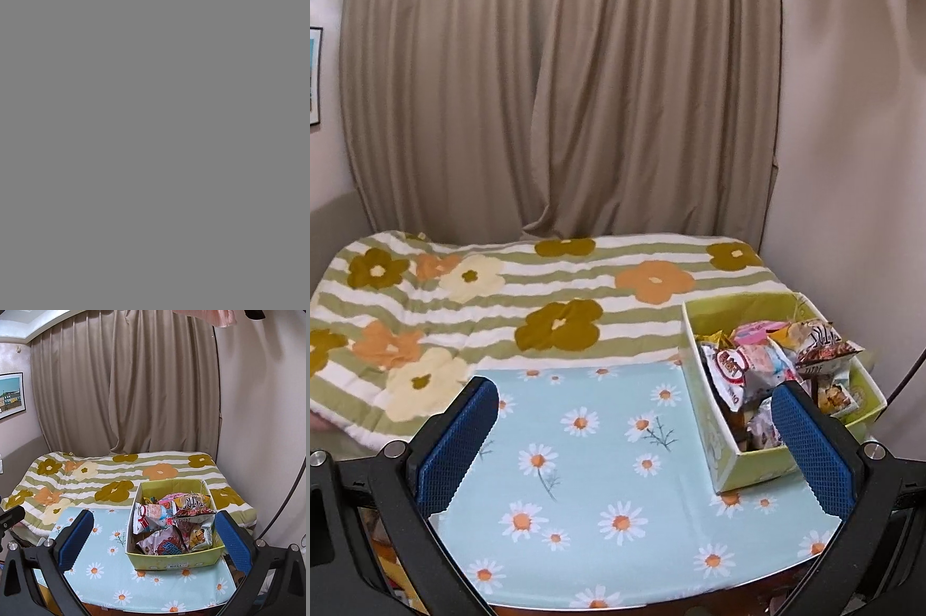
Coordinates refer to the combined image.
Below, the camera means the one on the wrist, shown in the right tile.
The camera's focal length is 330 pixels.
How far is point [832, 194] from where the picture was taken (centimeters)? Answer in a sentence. The range from the camera to point [832, 194] is 96.4 cm.
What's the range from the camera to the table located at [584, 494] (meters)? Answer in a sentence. In camera coordinates, the table located at [584, 494] has a depth of 0.397 m.
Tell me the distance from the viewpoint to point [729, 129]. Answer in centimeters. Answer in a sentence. Point [729, 129] appears at a camera distance of 132.4 cm.
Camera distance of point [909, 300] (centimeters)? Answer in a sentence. The camera is separated from point [909, 300] by 65.6 cm.
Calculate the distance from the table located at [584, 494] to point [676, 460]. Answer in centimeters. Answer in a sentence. Taking depth into account, the table located at [584, 494] and point [676, 460] are 14.4 cm apart.
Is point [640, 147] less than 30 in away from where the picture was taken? no
